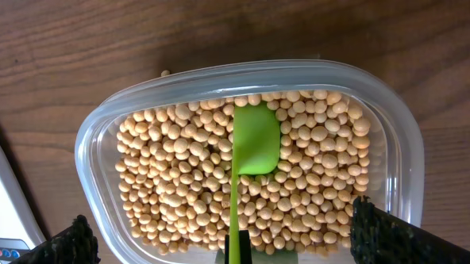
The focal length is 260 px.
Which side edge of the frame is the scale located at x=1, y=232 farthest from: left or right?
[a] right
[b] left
[a]
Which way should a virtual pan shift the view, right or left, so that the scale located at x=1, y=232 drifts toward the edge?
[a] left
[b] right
[b]
